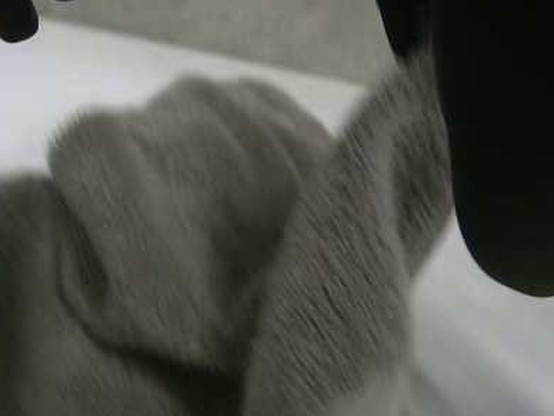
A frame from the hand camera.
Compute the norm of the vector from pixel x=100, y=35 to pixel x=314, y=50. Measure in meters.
0.338 meters
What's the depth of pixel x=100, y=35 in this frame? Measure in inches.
26.7 inches
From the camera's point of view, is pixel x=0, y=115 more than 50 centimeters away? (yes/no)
no
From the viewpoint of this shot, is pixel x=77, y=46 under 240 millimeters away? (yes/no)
no
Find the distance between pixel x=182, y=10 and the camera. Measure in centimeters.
73.9 centimeters
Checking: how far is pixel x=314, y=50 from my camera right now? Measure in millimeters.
866 millimeters
